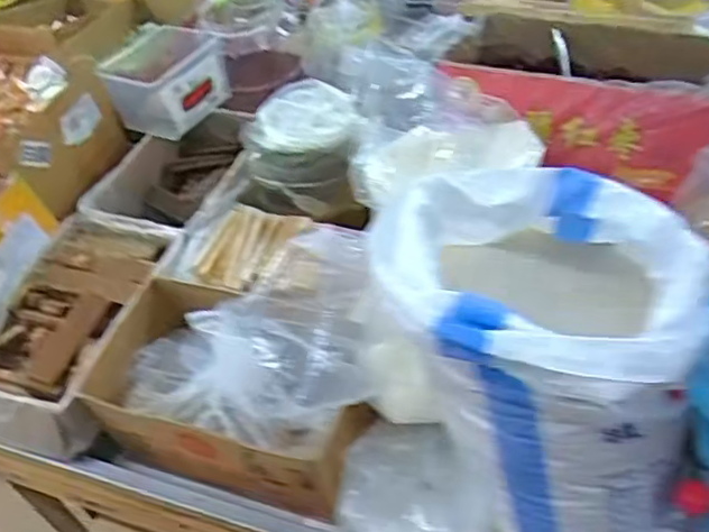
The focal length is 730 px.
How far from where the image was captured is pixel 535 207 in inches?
28.31

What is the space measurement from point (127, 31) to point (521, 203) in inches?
47.24

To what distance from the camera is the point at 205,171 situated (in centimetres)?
135.6

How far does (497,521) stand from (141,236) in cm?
69.4

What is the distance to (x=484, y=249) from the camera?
33.41 inches

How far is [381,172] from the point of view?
38.56 inches

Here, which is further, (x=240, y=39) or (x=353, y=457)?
(x=240, y=39)

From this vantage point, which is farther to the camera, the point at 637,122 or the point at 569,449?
the point at 637,122

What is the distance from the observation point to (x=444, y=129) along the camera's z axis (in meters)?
1.05

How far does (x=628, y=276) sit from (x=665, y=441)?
191mm

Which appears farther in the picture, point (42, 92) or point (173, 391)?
point (42, 92)

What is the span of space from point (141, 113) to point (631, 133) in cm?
82.5

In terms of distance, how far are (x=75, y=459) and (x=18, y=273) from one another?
304 mm

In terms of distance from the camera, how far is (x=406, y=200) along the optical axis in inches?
28.89

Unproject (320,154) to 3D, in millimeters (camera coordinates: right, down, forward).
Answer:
(-53, -173, 1125)

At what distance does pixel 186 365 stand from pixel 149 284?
13.0 centimetres

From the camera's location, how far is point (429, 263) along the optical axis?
27.64 inches

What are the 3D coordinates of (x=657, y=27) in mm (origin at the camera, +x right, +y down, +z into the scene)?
(537, -422, 1271)

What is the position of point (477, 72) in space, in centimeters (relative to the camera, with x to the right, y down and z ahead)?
(18.9, -29.8, 111.2)

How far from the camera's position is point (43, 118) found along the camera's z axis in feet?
3.96

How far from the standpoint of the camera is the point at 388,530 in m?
0.88

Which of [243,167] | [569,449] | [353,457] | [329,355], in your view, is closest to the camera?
[569,449]

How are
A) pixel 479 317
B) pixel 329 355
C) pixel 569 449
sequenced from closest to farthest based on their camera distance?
pixel 479 317
pixel 569 449
pixel 329 355
